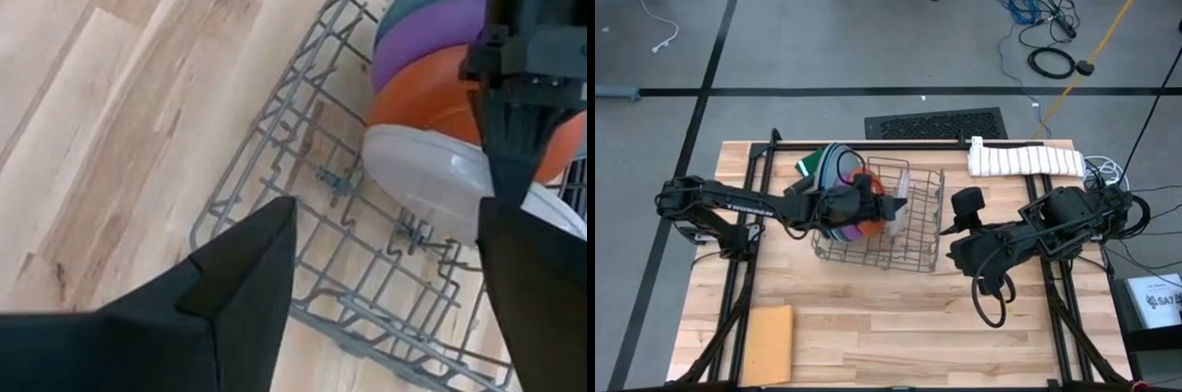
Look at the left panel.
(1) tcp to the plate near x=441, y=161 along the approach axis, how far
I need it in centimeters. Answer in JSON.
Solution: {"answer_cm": 19.5}
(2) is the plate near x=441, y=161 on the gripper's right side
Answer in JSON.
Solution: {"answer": true}
